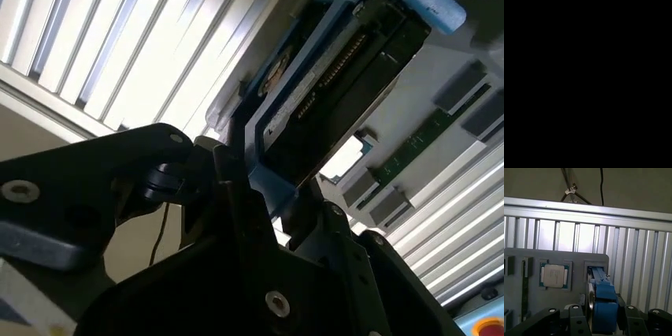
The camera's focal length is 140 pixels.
(1) dist the disk at pixel (602,290) to the point at (615,197)? Use mm. Number only.
Solution: 1057
(2) Can you tell how far the disk at pixel (602,290) is from the camera? Use mm. Number only.
Solution: 127
(3) If I drew a straight line from the point at (592,265) to the point at (526,184), how long would it be? Use mm. Number only.
Solution: 1064
